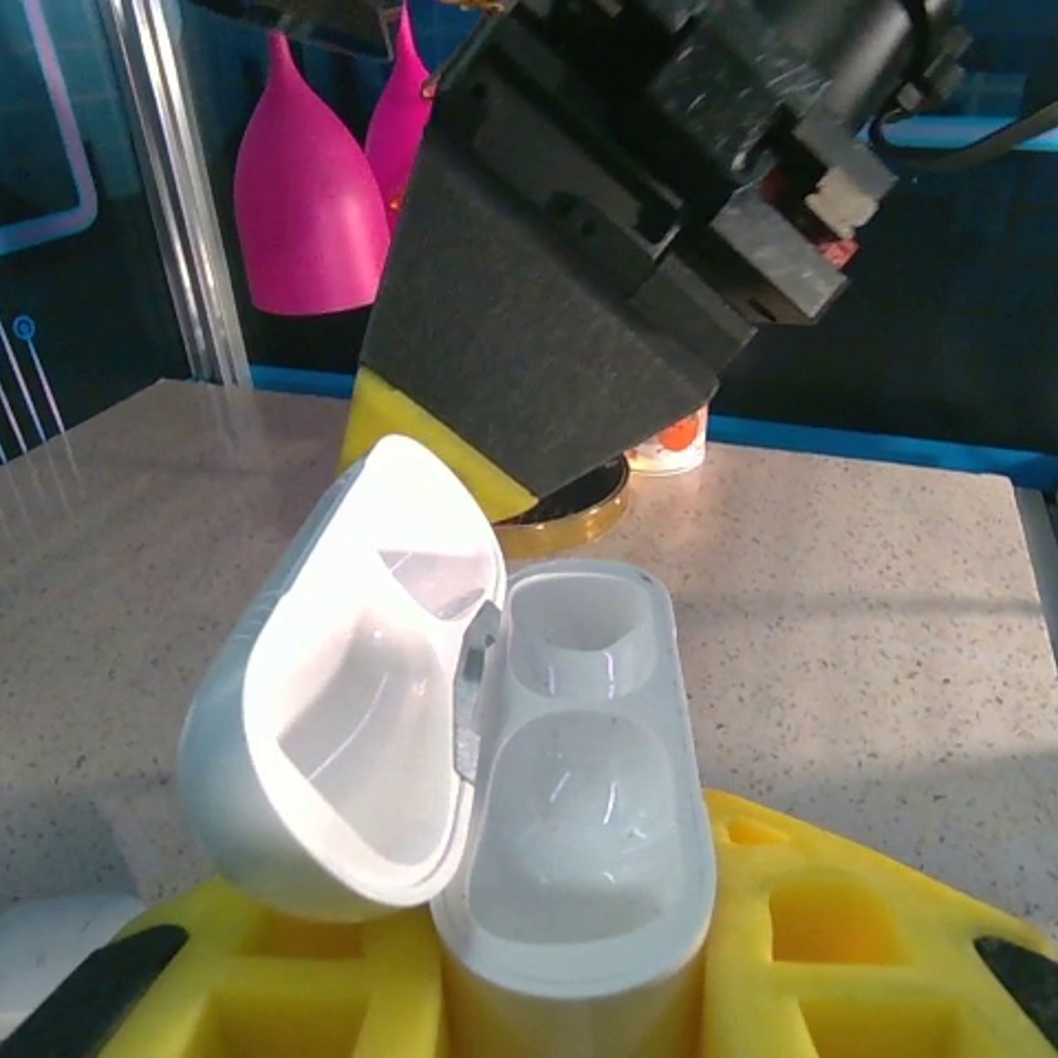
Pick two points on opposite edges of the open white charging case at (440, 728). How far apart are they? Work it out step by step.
Real span ≈ 3.8 cm
Edges: (242, 617), (715, 883)
Apparent span = √((715 - 242)² + (883 - 617)²) = 543 px
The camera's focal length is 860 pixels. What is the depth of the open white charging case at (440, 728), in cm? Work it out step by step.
Depth = focal length × real span / apparent span = 860 × 3.8 / 543 = 6.0 cm
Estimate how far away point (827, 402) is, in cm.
66.1
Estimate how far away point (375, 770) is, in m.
0.060
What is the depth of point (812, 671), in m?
0.417
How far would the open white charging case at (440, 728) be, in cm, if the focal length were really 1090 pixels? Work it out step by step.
Depth = focal length × real span / apparent span = 1090 × 3.8 / 543 = 7.6 cm
